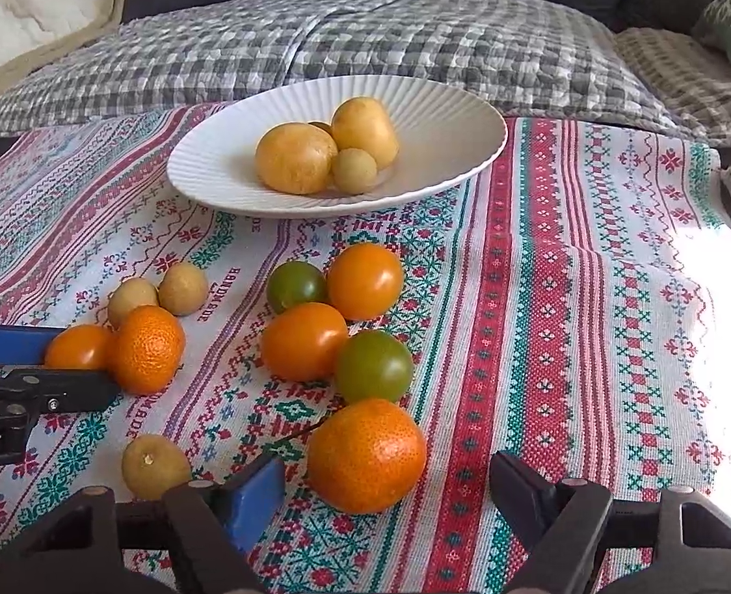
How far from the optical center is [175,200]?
12.21 inches

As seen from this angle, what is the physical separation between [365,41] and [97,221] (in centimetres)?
29.4

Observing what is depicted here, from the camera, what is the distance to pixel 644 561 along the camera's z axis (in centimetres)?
12.0

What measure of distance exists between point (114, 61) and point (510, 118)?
1.602ft

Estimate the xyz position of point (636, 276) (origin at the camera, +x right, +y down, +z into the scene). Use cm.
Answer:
(13.2, -1.3, 21.0)

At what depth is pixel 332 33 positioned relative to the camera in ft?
1.459

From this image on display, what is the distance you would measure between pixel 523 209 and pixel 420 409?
15.3 cm

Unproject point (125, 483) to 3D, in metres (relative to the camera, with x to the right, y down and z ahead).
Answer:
(-0.087, 0.064, 0.149)

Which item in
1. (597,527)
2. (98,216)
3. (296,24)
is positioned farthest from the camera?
(296,24)

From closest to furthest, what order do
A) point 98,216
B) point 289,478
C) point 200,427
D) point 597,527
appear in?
point 597,527 < point 289,478 < point 200,427 < point 98,216

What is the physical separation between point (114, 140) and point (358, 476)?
45.3cm

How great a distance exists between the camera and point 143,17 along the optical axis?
916mm

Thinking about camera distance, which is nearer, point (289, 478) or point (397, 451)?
point (397, 451)

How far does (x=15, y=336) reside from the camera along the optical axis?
0.182 m

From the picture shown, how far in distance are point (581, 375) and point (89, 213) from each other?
1.082 feet

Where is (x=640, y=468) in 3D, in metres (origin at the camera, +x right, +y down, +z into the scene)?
(0.098, 0.059, 0.145)

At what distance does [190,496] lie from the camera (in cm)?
8.5

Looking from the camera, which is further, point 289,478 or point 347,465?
point 289,478

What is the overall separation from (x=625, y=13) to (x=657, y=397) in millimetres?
797

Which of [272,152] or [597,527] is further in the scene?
[272,152]

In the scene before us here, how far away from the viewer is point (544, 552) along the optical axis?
0.064 meters

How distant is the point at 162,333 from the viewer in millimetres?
188

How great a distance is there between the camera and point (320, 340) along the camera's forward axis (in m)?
0.184
